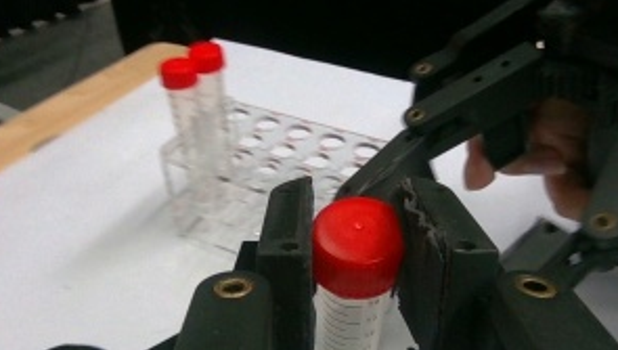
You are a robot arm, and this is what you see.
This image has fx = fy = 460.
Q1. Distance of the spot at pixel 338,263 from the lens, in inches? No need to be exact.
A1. 3

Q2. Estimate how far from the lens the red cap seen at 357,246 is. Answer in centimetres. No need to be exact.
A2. 9

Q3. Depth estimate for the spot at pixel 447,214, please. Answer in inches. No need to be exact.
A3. 3

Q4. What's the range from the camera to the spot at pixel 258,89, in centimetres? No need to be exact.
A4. 49

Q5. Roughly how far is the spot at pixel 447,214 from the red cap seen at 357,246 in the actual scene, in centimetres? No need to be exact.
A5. 2

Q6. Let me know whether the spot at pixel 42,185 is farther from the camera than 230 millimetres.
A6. yes

